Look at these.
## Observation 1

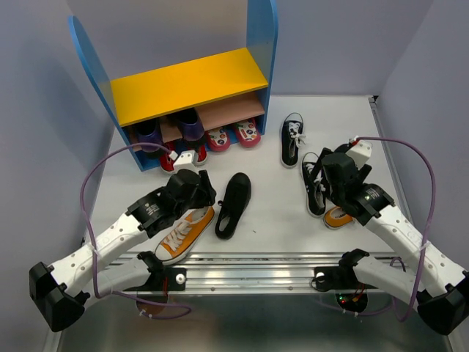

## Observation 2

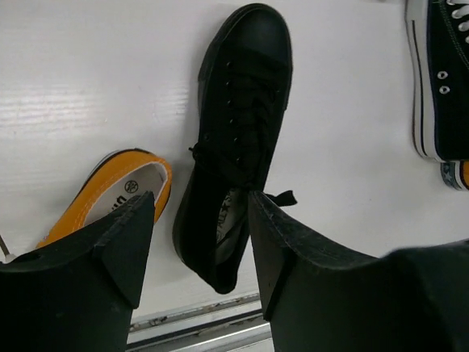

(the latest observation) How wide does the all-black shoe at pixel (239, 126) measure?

2.6 inches.

